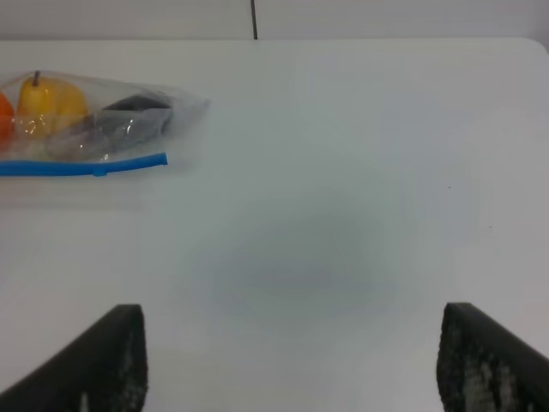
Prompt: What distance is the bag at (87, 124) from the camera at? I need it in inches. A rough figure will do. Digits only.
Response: 21

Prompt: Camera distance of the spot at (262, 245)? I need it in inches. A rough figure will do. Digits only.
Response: 18

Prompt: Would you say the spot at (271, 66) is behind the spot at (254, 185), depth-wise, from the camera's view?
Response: yep

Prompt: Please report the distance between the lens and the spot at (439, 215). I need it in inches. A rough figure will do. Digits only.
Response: 19

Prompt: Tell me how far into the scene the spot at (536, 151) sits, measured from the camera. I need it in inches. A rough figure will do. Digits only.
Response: 21

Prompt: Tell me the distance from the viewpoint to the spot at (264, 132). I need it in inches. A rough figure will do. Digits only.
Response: 22

